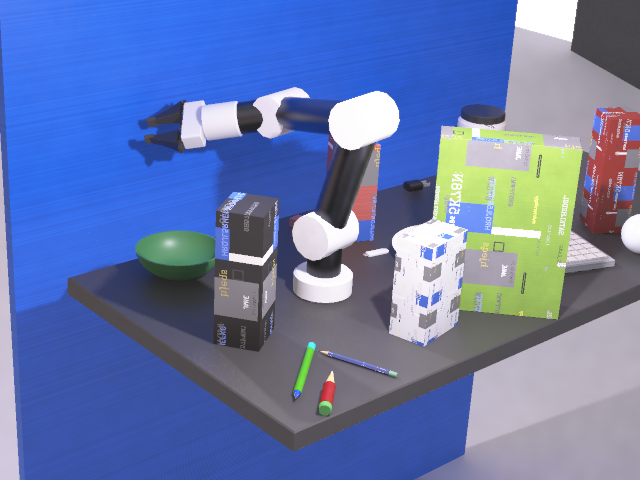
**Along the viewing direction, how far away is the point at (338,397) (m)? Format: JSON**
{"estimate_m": 1.56}

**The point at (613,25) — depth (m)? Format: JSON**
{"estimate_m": 6.40}

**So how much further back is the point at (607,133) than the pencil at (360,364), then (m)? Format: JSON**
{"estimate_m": 0.41}

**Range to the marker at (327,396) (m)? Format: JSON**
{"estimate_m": 1.53}

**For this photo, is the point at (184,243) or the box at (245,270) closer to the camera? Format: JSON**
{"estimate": "box at (245,270)"}

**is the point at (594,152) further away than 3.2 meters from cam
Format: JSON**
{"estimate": false}

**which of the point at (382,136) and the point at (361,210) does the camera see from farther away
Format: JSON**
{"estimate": "point at (361,210)"}

